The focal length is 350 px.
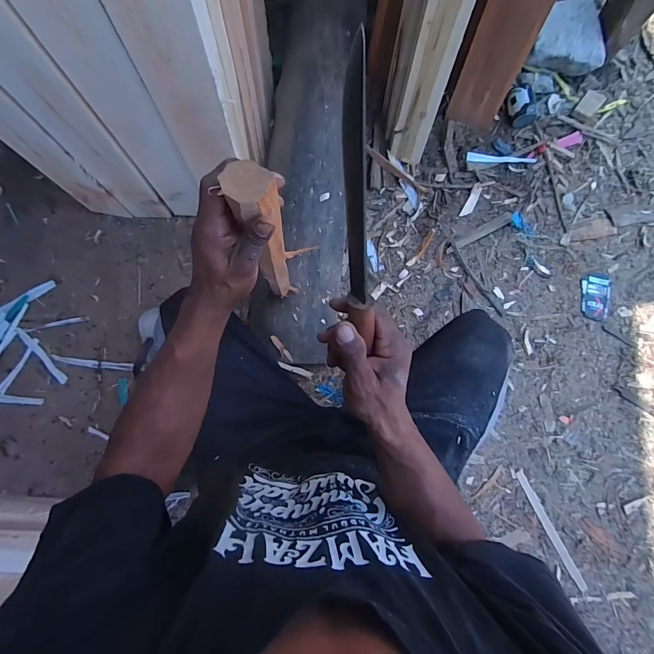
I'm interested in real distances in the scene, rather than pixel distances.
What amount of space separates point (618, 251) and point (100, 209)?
1315 millimetres

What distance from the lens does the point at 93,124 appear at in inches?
23.30

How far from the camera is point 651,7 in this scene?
800mm

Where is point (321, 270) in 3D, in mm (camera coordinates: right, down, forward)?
(-11, -124, 772)

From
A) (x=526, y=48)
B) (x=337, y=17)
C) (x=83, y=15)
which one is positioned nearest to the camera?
(x=83, y=15)

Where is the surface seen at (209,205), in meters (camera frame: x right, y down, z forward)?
(-0.099, -0.102, 0.295)

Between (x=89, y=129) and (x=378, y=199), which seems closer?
(x=89, y=129)

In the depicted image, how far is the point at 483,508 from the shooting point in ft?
2.629

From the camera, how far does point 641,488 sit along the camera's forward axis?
797mm

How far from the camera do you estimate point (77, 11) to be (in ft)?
1.355

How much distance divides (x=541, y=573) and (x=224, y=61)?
30.30 inches

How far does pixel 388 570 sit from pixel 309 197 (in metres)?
0.697

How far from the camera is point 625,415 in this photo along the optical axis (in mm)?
833

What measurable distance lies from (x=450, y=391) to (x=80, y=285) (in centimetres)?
92.7

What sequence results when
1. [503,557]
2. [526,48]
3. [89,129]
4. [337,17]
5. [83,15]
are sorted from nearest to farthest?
[503,557], [83,15], [89,129], [526,48], [337,17]

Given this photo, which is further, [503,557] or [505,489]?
[505,489]

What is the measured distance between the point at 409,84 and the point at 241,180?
0.668 meters

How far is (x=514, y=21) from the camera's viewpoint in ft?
2.280

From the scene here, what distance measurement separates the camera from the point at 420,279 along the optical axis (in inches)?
34.24

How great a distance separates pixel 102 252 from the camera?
90.9cm

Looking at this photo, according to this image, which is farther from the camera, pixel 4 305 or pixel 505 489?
pixel 4 305

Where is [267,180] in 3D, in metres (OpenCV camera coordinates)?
(-0.046, -0.112, 0.269)

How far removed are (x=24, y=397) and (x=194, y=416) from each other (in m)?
0.743
